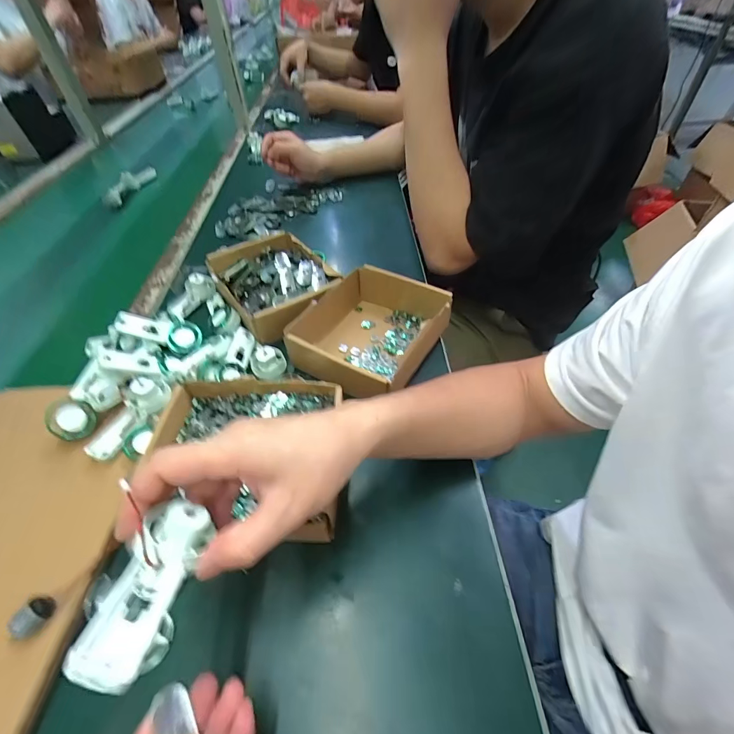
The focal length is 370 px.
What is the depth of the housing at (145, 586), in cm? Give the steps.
Edge pixels: (200, 506), (93, 692)
Physical size ≈ 10.4 cm
Size in the image = √((200 − 93)² + (692 − 506)²) = 215 px
Distance from the camera = focal length × physical size / size in the image = 370 × 10.4 / 215 = 17.9 cm
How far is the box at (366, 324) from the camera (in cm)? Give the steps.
Edge pixels: (298, 314), (412, 378)
Physical size ≈ 16.1 cm
Size in the image = √((412 − 298)² + (378 − 314)²) = 131 px
Distance from the camera = focal length × physical size / size in the image = 370 × 16.1 / 131 = 45.5 cm
